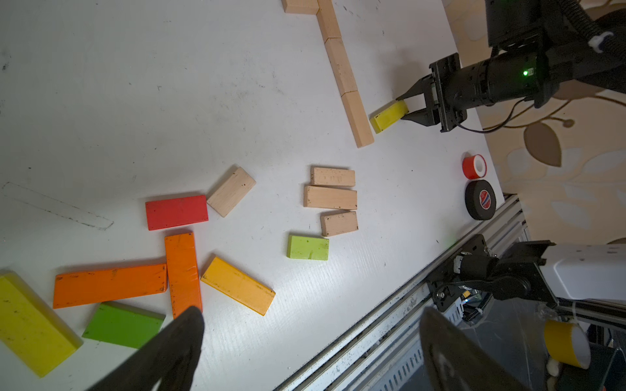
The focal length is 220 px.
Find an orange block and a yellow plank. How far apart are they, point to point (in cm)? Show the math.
Orange block: at (179, 243), depth ≈ 24.5 cm
Yellow plank: at (222, 276), depth ≈ 26.0 cm
Offset across the image ≈ 5.8 cm
Depth offset = 26.0 − 24.5 = 1.5 cm
Total distance = √(offset across the image² + depth offset²) = √(5.8² + 1.5²) = 6.0 cm
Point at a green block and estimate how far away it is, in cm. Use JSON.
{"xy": [122, 325], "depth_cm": 21.9}
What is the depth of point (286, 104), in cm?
33.4
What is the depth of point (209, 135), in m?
0.28
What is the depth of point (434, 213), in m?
0.44
